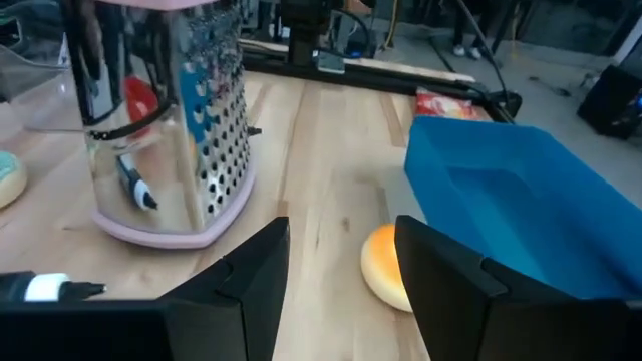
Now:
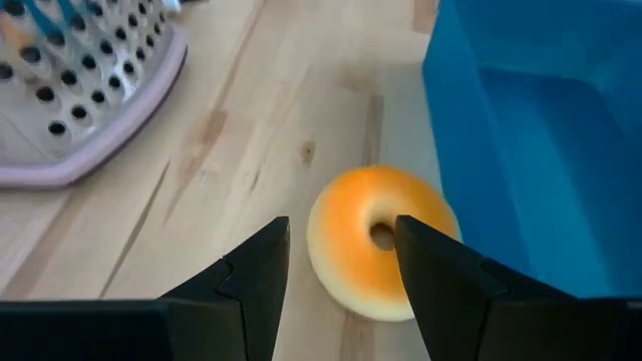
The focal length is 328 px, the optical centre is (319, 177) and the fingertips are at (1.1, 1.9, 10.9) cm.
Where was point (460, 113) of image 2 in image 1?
[439, 190]
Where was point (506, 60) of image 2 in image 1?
[458, 161]
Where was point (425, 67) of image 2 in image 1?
[407, 168]
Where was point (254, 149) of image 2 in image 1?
[311, 222]
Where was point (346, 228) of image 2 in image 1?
[385, 255]
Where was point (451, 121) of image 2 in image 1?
[434, 197]
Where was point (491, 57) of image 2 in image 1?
[451, 159]
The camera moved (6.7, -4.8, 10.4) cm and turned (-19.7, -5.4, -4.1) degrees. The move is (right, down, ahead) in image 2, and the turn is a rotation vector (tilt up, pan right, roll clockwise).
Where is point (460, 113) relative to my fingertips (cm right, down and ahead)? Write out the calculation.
Same point in image 1: (439, 190)
Lens distortion: small
Without the rotation = (439, 190) rotated by (19.7, 5.4, 4.1) degrees = (485, 83)
Shift in y = 83 - 113 = -30 px
Pixels from centre = 83 - 177 = -94 px
Depth = (focal length * move down - pixels from centre * move ahead) / shift = (328 * (-4.8) - (-94) * 10.4) / (-30) = (-1574.4 - (-977.6)) / (-30) = -596.8 / (-30) = 19.9 cm
Right of the camera = (x - centre x) * depth / focal length = (460 - 319) * 19.9 / 328 = 8.6 cm
Down from the camera = (y - centre y) * depth / focal length = (113 - 177) * 19.9 / 328 = -3.9 cm
Offset = (right, down, depth) - fingertips = (8.6, -3.9, 19.9) - (1.1, 1.9, 10.9) = (7.5, -5.8, 9.0) cm
Is that point where the fingertips would close? no
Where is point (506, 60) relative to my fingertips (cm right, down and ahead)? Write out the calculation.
Same point in image 1: (458, 161)
Lens distortion: small, but the point shifts too little to triangulate reliably
Estimated depth ~ 28.5 cm
Right of the camera ~ 16.5 cm
Down from the camera ~ -10.3 cm
Offset = (right, down, depth) - fingertips = (16.5, -10.3, 28.5) - (1.1, 1.9, 10.9) = (15.4, -12.2, 17.6) cm
Is that point where the fingertips would close? no
